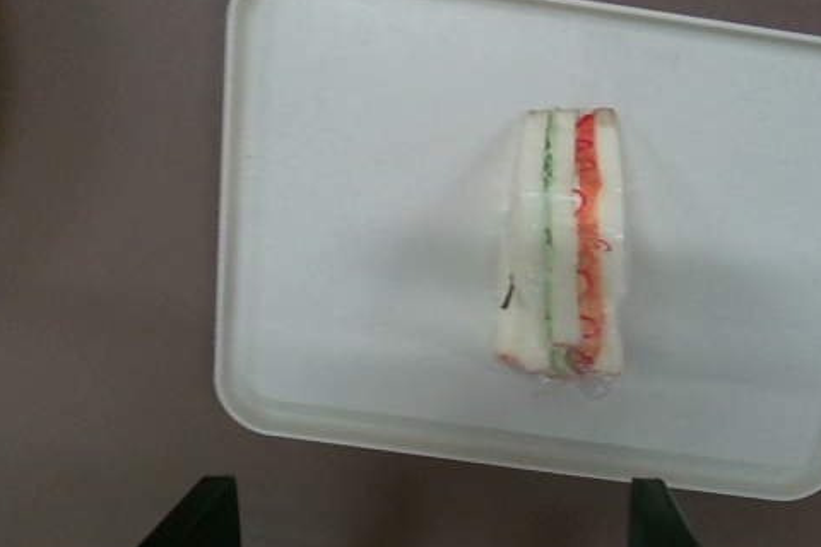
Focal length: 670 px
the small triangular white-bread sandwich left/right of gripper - right
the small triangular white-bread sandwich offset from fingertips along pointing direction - 17.0 centimeters
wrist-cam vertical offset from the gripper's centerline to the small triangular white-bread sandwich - up 4.1 centimeters
